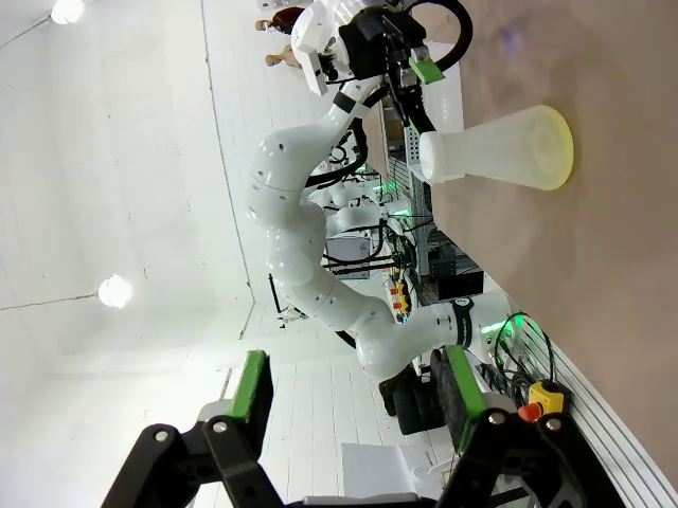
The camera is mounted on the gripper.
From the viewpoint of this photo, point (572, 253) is 40.7 cm away.
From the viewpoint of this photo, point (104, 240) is 441.4 cm away.
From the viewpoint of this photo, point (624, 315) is 31.5 cm away.
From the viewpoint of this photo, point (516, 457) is 8.6 cm away.
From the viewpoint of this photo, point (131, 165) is 418.5 cm away.
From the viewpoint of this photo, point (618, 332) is 32.7 cm away.
